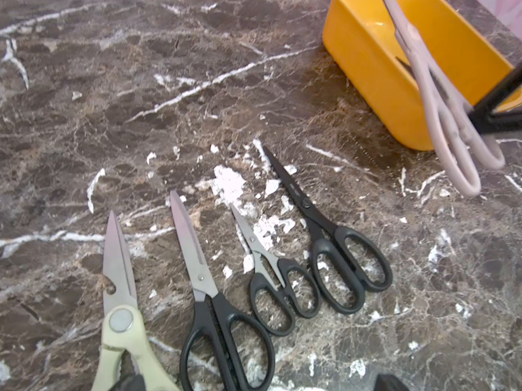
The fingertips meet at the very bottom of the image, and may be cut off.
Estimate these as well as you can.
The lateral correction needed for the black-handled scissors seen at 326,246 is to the right.
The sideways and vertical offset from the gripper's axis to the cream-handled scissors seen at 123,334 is 9.2 centimetres left and 6.3 centimetres down.
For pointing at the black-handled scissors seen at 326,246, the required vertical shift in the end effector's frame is down.
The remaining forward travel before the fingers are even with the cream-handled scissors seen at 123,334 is 8.1 centimetres.
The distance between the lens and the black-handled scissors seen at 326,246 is 25.7 centimetres.
